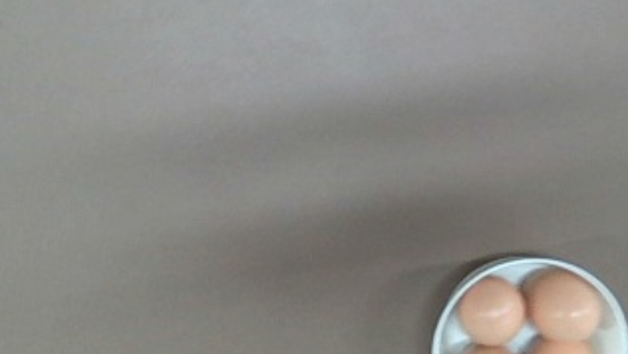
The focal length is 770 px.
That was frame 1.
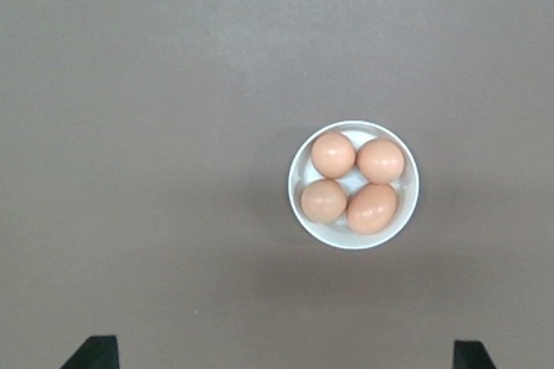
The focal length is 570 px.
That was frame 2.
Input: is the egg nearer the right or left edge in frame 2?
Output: right
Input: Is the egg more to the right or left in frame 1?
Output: right
